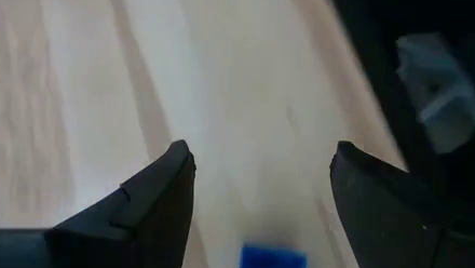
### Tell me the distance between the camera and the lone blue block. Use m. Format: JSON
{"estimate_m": 0.176}

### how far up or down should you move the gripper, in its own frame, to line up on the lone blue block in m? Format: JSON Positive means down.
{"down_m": 0.085}

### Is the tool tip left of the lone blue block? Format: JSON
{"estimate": true}

